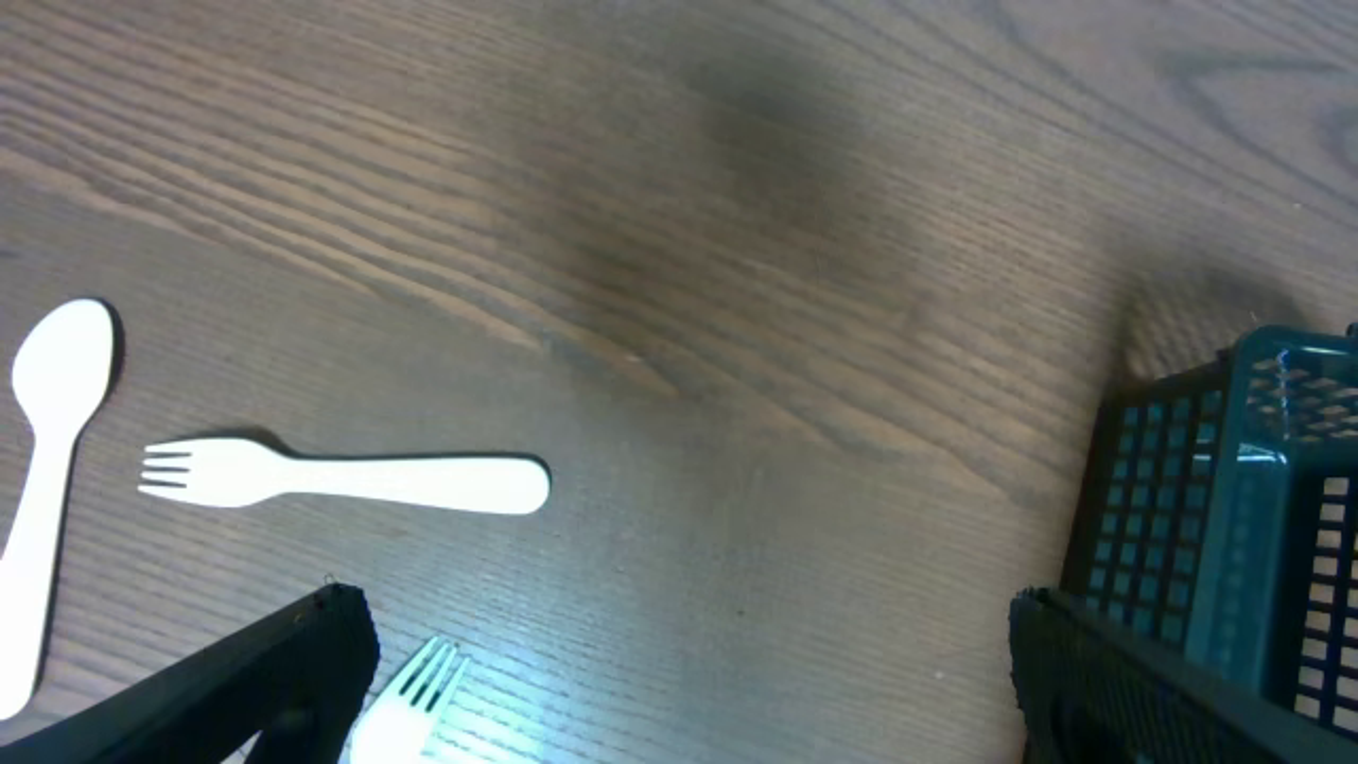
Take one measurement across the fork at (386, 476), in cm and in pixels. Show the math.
Real span ≈ 16.0 cm
Opposite edges: (145, 470), (548, 481)
Apparent span = √((548 - 145)² + (481 - 470)²) = 403 px
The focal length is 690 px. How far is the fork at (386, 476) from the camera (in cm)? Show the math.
Depth = focal length · real span / apparent span = 690 · 16.0 / 403 = 27.4 cm
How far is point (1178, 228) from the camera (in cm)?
34.8
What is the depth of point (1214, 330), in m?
0.343
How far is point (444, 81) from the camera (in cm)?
31.1
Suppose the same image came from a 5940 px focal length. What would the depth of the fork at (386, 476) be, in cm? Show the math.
Depth = focal length · real span / apparent span = 5940 · 16.0 / 403 = 235.8 cm
